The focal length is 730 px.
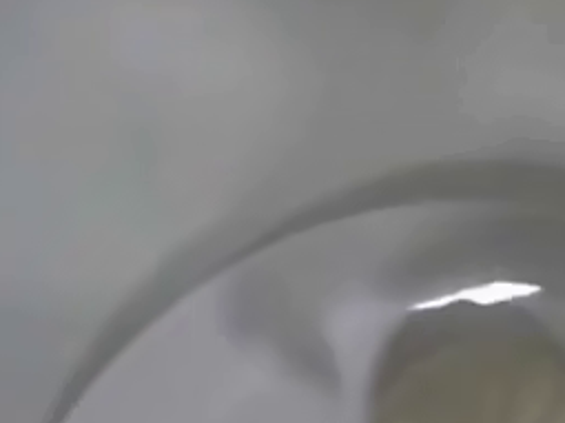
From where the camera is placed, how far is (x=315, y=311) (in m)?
0.252

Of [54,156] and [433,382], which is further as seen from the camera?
[54,156]

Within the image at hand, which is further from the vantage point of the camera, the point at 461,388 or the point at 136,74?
the point at 136,74

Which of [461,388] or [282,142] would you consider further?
[282,142]

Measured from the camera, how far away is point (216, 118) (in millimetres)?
281

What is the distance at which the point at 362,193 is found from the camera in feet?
0.877

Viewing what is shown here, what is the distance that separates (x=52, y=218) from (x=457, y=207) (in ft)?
0.474

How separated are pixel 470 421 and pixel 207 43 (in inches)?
6.62

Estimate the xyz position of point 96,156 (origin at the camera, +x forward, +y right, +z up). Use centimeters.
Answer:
(28.5, -6.4, 1.9)

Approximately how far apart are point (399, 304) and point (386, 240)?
0.023 metres

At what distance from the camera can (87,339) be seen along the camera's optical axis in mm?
273

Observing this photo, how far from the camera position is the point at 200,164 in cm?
27.9

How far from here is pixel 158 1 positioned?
293 millimetres

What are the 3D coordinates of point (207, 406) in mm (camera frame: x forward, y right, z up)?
(254, -25, -67)

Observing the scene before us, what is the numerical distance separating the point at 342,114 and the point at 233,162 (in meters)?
0.043

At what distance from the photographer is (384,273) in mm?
250

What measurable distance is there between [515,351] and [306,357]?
73mm

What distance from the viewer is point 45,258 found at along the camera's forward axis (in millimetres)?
281

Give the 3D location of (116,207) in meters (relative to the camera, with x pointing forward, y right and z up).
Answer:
(0.281, -0.057, 0.001)

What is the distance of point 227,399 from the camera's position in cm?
25.4

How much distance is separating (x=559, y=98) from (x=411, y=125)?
0.057m
